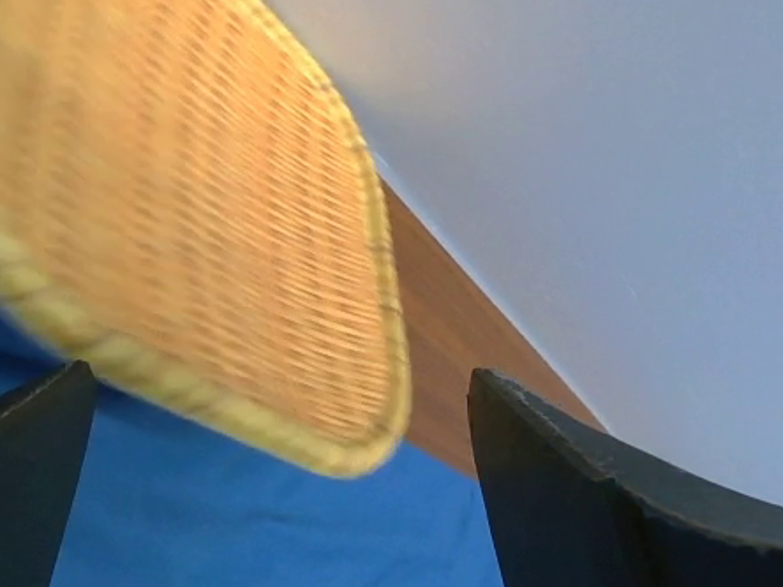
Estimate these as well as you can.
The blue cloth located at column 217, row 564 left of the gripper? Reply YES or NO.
YES
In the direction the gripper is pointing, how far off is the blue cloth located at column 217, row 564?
0.9 cm
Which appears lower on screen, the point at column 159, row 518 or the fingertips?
the point at column 159, row 518
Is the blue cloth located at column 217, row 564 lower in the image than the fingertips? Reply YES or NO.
YES
